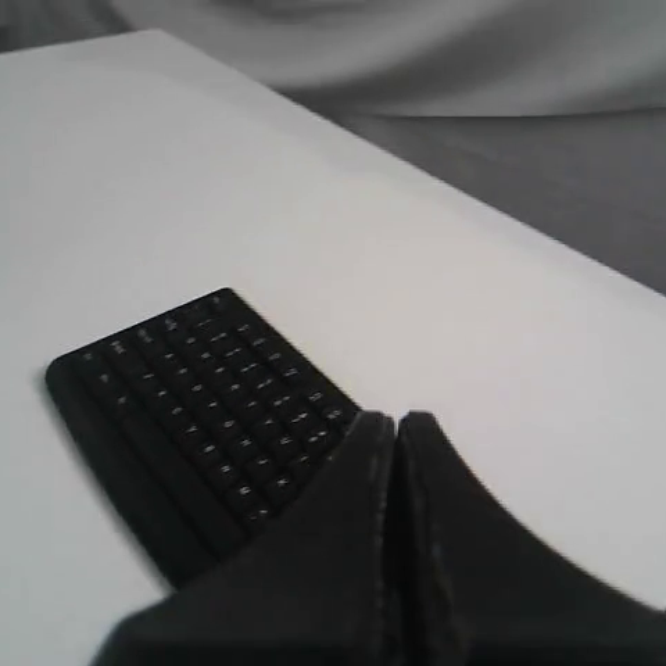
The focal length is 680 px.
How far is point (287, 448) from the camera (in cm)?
41.7
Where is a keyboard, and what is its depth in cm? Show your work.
Position in the image: (203, 423)
Edge pixels: (103, 486), (297, 350)
Size in the image = √((297 − 103)² + (486 − 350)²) = 237 px
Actual size ≈ 15.1 cm
Depth = focal length × actual size / size in the image = 680 × 15.1 / 237 = 43.3 cm
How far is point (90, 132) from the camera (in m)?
0.762
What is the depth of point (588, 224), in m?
1.082
